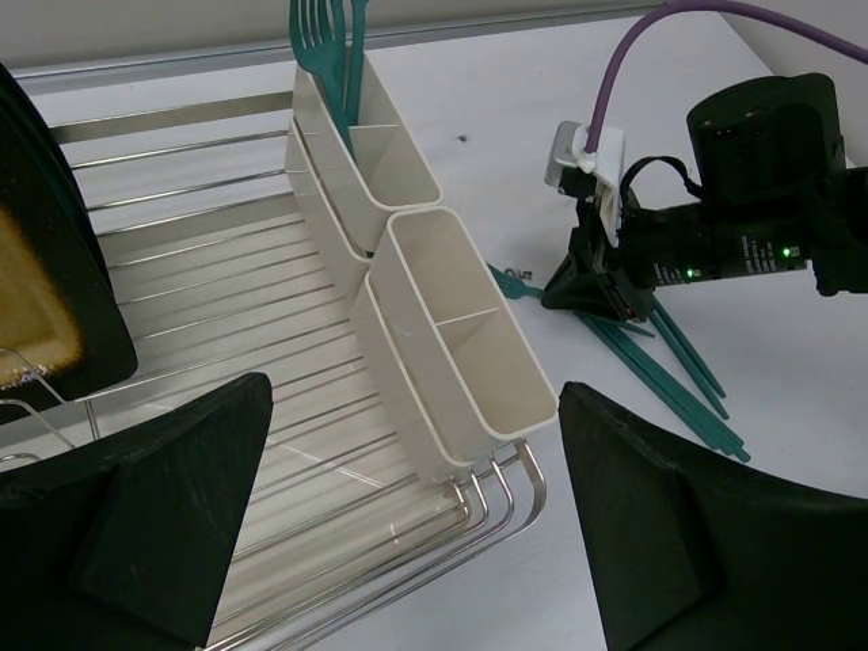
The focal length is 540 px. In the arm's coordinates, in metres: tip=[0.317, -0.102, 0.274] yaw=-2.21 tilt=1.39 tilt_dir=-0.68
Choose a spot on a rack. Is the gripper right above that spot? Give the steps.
Rack: pixel (227, 292)
Spot straight below the gripper: (346, 523)
Offset right in the picture ~ -0.105 m
Offset up in the picture ~ 0.165 m
Picture right, in the arm's axes = (cos(yaw), sin(yaw)) = (cos(-2.21), sin(-2.21)) = (-0.597, -0.803)
Picture up, in the arm's axes = (-sin(yaw), cos(yaw)) = (0.803, -0.597)
Move = offset right * picture right + offset up * picture up = -0.105 * (-0.597, -0.803) + 0.165 * (0.803, -0.597) = (0.195, -0.014) m
Goal = tip + move = (0.317, -0.102) + (0.195, -0.014) = (0.512, -0.116) m
Distance to move = sqrt(0.195**2 + (-0.014)**2) = 0.196 m
Lined up (within 0.02 m)? 0.196 >= 0.02, so no
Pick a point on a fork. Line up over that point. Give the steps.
Fork: pixel (318, 44)
Spot straight below the gripper: (346, 523)
Offset right in the picture ~ -0.047 m
Offset up in the picture ~ 0.199 m
Picture right, in the arm's axes = (cos(yaw), sin(yaw)) = (cos(-2.21), sin(-2.21)) = (-0.597, -0.803)
Picture up, in the arm's axes = (-sin(yaw), cos(yaw)) = (0.803, -0.597)
Move = offset right * picture right + offset up * picture up = -0.047 * (-0.597, -0.803) + 0.199 * (0.803, -0.597) = (0.188, -0.081) m
Goal = tip + move = (0.317, -0.102) + (0.188, -0.081) = (0.505, -0.183) m
Distance to move = sqrt(0.188**2 + (-0.081)**2) = 0.205 m
Lined up before the move (within 0.02 m)? 0.205 >= 0.02, so no
